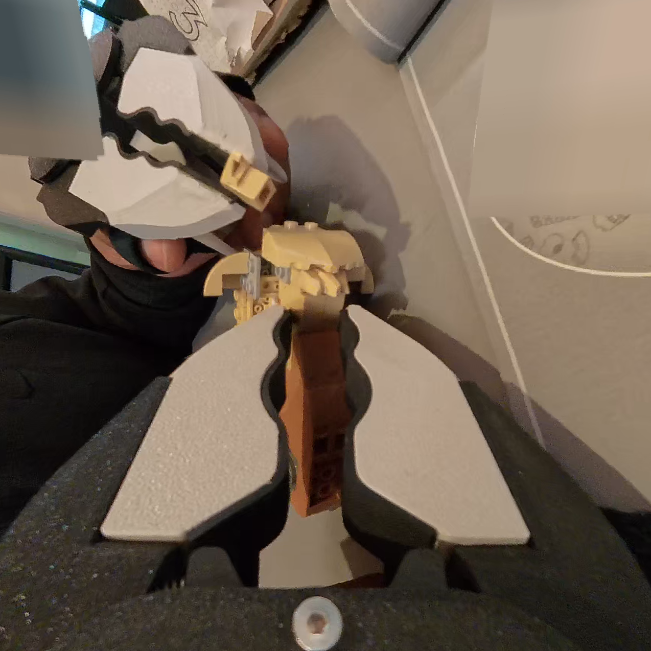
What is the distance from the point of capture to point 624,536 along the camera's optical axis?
0.09 metres

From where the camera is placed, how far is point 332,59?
24.7cm

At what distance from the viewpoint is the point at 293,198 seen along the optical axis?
0.26 meters

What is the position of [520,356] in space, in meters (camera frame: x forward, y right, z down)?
(0.111, 0.052, 0.009)

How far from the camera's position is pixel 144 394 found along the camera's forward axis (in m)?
0.09

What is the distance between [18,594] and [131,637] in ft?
0.07

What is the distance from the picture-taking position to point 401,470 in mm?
73

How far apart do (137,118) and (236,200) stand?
6.8 centimetres

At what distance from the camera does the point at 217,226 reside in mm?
130

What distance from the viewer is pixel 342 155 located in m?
0.22

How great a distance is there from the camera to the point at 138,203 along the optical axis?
13.5 cm

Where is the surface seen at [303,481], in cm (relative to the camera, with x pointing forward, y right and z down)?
(13.6, -0.8, 5.3)

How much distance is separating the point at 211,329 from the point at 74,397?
0.371 feet
